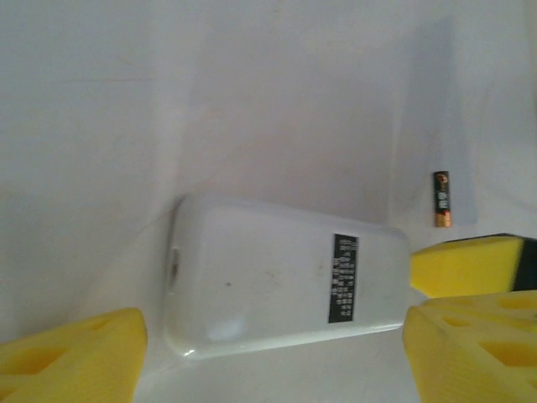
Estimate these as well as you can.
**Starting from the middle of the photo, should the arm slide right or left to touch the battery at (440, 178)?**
right

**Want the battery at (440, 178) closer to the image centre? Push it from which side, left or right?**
right

